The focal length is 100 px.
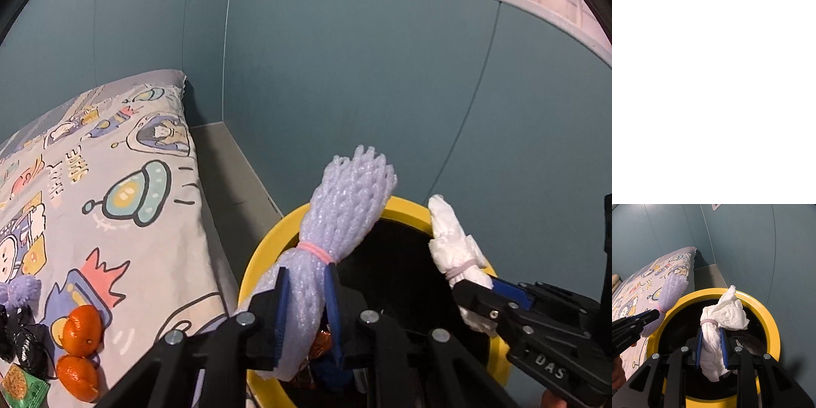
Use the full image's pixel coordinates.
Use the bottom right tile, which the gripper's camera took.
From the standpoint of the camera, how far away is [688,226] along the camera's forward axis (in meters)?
1.088

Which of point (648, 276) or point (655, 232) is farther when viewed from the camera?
point (655, 232)

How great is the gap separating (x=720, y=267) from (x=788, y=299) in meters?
1.122

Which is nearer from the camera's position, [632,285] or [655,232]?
[632,285]

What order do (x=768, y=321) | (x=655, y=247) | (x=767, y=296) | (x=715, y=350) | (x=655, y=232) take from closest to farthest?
(x=715, y=350), (x=768, y=321), (x=767, y=296), (x=655, y=232), (x=655, y=247)

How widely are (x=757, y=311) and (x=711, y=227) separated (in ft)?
3.759

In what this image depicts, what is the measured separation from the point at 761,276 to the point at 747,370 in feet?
1.106

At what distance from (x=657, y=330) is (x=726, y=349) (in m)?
0.188

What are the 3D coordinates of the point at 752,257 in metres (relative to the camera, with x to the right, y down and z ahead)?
(0.153, -0.188, 0.321)

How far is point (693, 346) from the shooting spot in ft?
0.268

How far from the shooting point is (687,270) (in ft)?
2.103

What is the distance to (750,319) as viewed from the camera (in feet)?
0.701

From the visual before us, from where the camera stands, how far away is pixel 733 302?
15.0cm

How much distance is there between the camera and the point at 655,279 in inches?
23.35

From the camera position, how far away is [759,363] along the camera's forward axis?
6.1 centimetres

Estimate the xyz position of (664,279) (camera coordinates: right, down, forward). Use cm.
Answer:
(-31.8, -17.0, 54.5)

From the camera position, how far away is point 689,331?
0.272 m
